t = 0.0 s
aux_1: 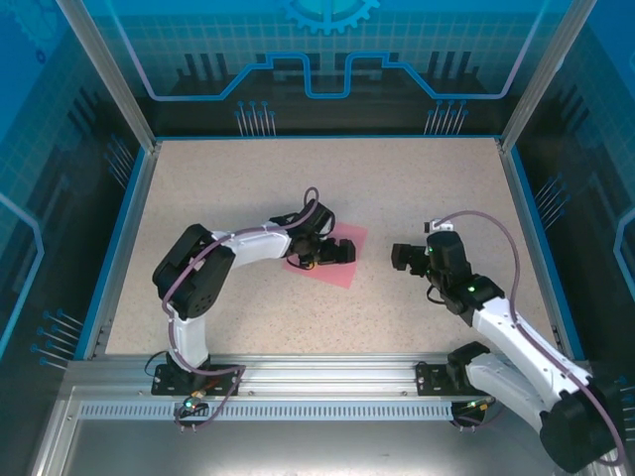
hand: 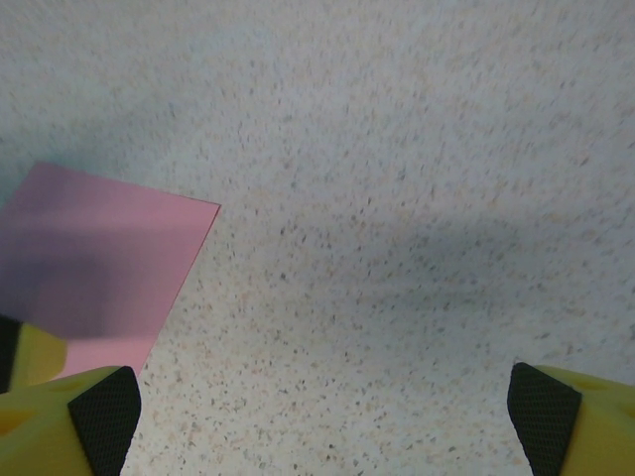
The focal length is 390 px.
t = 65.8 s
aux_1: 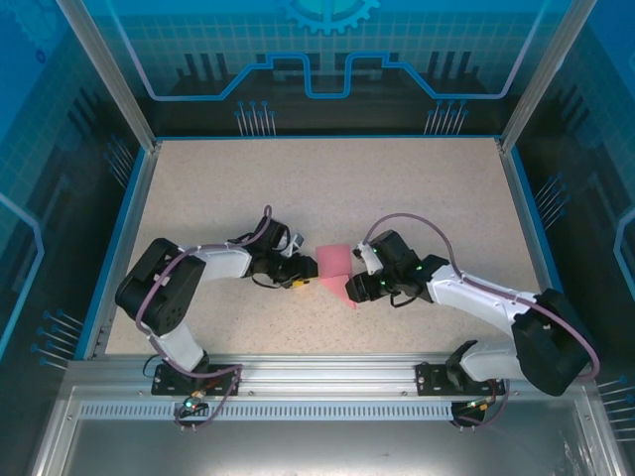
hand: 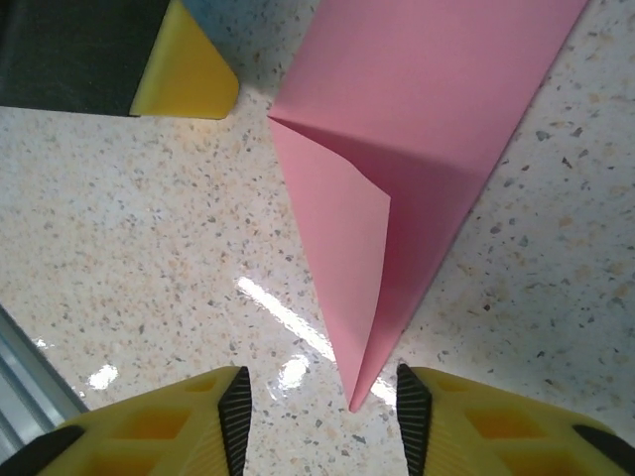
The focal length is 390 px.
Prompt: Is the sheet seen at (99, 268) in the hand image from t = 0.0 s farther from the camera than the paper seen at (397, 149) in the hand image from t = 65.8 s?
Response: Yes.

